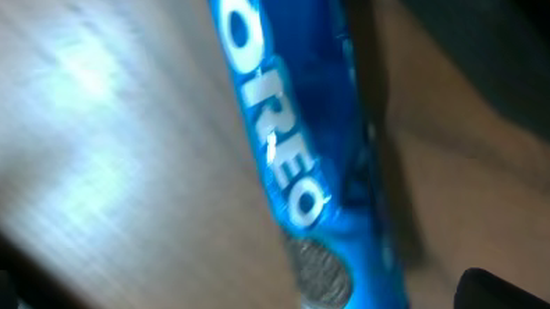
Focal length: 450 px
the surface at (31,67) or the surface at (171,284) nearer to camera
It looks like the surface at (31,67) is nearer.
Depth of the surface at (419,59) from the viewer, in centimeters? Round it.
Close to 18 centimeters.
How far does the surface at (38,212) lie from the point of view of this shot, in centimeters? Round it.
I'd estimate 20 centimeters.
distance camera the surface at (375,170)
I need it in centimeters. Round it.
Approximately 18 centimeters.
